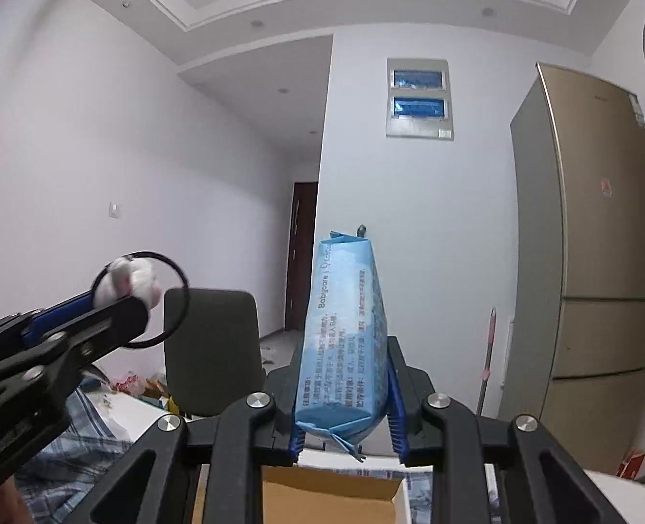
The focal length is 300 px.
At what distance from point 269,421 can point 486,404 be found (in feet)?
4.79

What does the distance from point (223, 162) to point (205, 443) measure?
2937 millimetres

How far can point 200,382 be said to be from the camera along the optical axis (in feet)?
3.27

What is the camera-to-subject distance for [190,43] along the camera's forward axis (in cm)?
152.3

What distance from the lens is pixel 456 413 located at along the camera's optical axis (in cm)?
6.8

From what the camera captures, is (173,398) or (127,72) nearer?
(173,398)

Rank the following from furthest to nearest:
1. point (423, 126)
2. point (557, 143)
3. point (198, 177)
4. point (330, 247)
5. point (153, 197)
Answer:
point (198, 177), point (153, 197), point (423, 126), point (557, 143), point (330, 247)

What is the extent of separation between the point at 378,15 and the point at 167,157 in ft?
5.72

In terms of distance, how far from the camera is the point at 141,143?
5.404ft

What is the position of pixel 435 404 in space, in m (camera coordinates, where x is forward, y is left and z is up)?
(0.072, -0.031, -0.040)

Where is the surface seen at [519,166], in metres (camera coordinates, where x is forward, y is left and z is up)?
(1.058, -0.864, 0.432)

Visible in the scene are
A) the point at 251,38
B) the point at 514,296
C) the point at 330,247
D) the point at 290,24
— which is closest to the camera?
the point at 330,247

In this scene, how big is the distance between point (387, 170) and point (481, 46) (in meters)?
1.00

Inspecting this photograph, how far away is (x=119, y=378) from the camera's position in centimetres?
153.9

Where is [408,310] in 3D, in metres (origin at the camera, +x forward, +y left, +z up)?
(1.268, -0.379, -0.213)

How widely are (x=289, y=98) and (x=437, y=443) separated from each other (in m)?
2.78

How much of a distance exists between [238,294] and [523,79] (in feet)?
5.79

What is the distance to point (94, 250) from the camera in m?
1.39

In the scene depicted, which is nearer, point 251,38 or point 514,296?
point 514,296

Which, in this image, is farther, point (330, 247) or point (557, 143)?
point (557, 143)

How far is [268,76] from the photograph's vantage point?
6.549 ft

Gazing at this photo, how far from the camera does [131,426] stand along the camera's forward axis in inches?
14.18

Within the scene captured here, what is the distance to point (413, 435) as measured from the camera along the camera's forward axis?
0.07 m
